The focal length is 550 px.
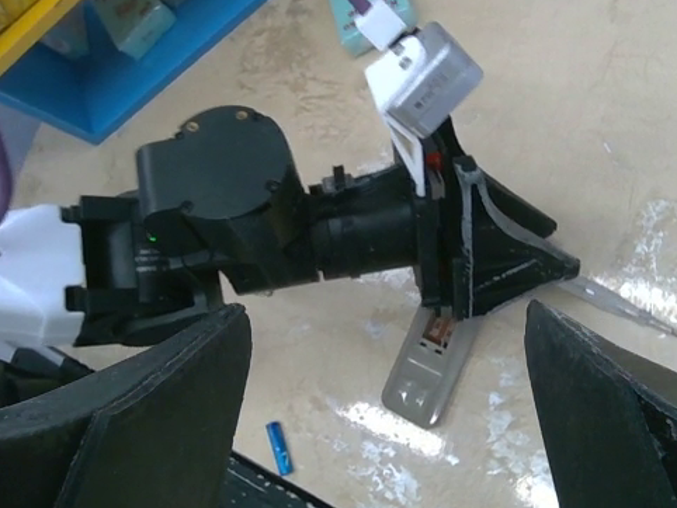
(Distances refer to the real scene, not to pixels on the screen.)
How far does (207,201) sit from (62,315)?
0.328ft

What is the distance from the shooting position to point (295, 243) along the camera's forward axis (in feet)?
0.93

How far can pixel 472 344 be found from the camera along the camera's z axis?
1.309 feet

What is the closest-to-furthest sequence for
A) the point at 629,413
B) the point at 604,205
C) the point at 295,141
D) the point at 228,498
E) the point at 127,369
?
1. the point at 629,413
2. the point at 127,369
3. the point at 604,205
4. the point at 228,498
5. the point at 295,141

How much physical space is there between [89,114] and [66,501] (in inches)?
26.94

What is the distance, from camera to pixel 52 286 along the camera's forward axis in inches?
10.64

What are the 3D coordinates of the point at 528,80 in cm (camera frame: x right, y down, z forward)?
(15.3, -13.9, 42.9)

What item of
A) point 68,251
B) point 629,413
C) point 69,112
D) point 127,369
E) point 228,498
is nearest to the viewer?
point 629,413

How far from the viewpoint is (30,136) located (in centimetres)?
74.5

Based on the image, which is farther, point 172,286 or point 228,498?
point 228,498

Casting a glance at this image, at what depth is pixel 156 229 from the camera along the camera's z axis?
244mm

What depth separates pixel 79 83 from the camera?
691 mm

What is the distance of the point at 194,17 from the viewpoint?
623 millimetres

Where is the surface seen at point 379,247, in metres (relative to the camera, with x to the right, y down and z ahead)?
(0.023, -0.003, 0.297)

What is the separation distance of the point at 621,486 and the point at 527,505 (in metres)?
0.32

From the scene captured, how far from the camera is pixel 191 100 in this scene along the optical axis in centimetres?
61.2

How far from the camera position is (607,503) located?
0.09 metres

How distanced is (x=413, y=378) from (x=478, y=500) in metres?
0.10

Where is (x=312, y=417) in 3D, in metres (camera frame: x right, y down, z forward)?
(-0.021, 0.134, 0.458)

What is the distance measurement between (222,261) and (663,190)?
299 millimetres

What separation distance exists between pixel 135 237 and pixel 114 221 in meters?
0.01

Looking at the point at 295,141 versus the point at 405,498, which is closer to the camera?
the point at 405,498

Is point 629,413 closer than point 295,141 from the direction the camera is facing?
Yes
